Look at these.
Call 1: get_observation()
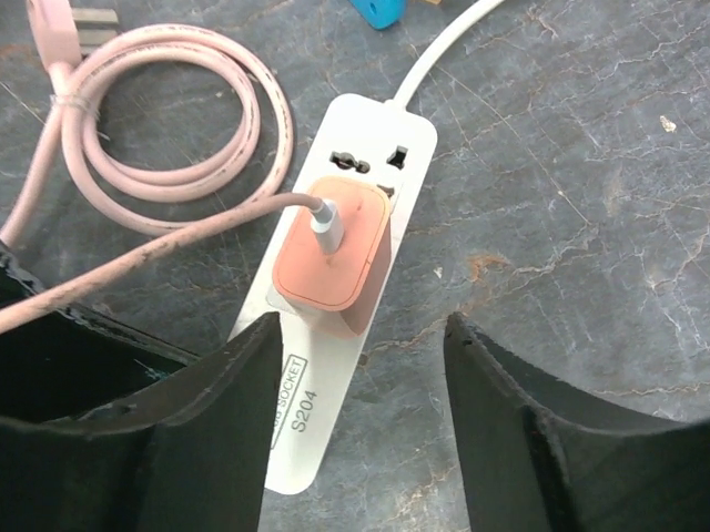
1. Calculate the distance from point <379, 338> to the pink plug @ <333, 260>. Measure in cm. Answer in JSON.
{"value_cm": 7.8}
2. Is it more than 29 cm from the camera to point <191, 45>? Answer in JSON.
{"value": false}
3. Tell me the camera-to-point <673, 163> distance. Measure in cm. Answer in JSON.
{"value_cm": 23.3}
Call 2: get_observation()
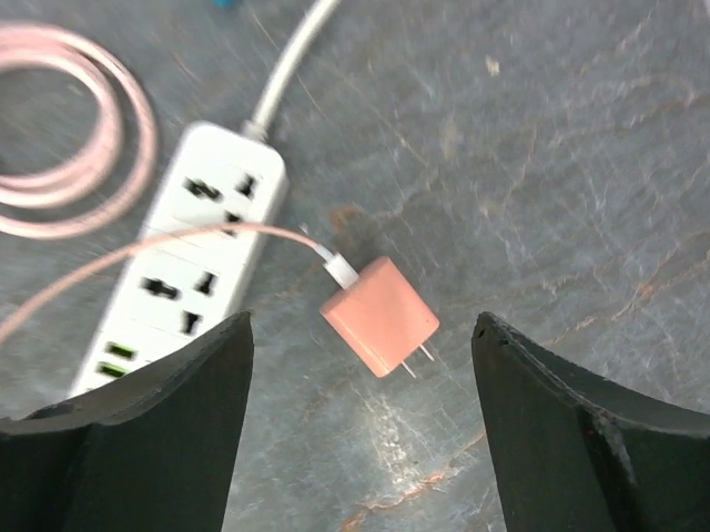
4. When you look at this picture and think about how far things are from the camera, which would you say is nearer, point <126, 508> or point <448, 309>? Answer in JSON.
{"value": "point <126, 508>"}
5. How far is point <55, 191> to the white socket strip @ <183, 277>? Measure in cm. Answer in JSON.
{"value_cm": 7.8}
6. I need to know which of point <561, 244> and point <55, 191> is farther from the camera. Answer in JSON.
{"value": "point <561, 244>"}
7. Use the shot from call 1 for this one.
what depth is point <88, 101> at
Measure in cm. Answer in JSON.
{"value_cm": 21.7}
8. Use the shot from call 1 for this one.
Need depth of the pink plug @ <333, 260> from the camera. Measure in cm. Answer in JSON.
{"value_cm": 14.4}
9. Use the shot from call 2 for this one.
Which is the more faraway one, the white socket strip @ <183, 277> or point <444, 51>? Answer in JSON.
{"value": "point <444, 51>"}
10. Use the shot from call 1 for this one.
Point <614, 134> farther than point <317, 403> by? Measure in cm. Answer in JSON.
{"value_cm": 5.9}
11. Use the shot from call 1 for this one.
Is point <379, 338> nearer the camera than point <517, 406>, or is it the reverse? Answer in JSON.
{"value": "point <517, 406>"}
